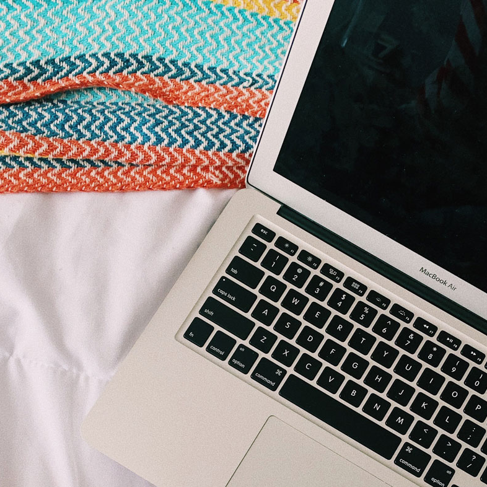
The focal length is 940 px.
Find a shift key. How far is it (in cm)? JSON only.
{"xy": [227, 318], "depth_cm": 67.3}
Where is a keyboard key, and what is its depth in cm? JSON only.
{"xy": [341, 417], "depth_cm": 66.6}
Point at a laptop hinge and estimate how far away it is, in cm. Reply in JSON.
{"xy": [434, 297], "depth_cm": 68.9}
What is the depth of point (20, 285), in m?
0.707
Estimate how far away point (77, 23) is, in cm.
72.7
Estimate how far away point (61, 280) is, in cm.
71.6
